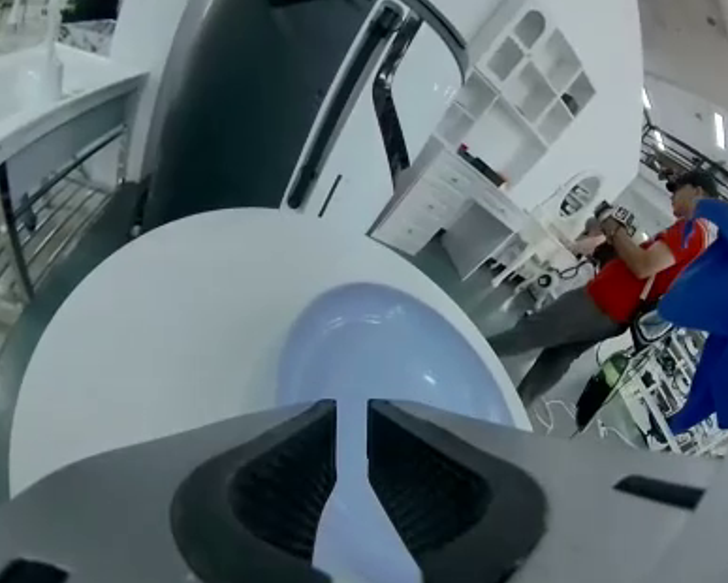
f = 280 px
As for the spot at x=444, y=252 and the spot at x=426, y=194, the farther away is the spot at x=444, y=252.
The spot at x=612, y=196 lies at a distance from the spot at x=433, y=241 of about 7.8 feet.
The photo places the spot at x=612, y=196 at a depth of 8.6 feet.
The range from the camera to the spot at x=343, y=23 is 1.4 feet.
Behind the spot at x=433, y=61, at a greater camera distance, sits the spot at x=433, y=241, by 6.5 feet.
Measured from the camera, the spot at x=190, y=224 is 0.7 feet away.
